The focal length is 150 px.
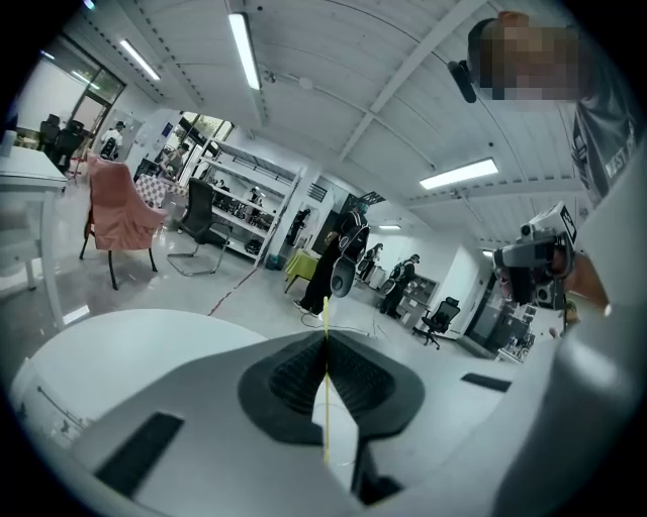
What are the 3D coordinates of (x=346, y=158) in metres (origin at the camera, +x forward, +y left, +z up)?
(2.846, -0.477, 2.141)

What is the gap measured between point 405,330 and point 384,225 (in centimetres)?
321.4

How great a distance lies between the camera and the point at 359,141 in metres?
2.197

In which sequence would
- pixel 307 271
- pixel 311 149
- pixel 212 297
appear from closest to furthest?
pixel 212 297, pixel 307 271, pixel 311 149

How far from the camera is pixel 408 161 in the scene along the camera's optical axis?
2059mm

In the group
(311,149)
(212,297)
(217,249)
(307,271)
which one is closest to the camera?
(212,297)

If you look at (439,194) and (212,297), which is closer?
(212,297)

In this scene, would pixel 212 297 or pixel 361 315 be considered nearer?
pixel 212 297

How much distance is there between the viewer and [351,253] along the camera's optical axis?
1.598 meters

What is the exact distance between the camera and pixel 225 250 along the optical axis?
2.467 meters

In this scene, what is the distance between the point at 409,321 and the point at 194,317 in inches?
149.24

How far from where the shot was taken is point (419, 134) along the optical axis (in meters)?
1.468

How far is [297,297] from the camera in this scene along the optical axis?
2.168 metres

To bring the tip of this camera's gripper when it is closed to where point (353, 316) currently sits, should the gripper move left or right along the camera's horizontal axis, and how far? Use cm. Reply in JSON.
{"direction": "right", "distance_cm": 48.6}

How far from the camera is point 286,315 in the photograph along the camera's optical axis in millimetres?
1592

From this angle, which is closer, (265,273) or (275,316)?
(275,316)

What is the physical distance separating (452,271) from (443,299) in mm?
688

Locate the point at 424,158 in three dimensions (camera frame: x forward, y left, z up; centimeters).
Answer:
(181.4, -151.6, 154.3)

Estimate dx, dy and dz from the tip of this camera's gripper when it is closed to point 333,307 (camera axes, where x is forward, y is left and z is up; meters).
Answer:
(2.327, -0.150, -0.724)

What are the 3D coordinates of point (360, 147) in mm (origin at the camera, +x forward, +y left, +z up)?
(2339, -658, 2005)

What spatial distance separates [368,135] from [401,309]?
12.238 feet

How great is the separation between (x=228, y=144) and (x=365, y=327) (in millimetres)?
3813

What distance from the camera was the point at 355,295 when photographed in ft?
12.045

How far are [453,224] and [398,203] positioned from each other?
1.490m

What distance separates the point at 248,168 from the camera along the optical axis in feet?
20.931

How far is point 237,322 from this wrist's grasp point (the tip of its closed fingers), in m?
1.334

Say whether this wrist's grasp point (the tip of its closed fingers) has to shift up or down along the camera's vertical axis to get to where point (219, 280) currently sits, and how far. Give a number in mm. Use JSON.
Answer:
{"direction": "down", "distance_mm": 179}
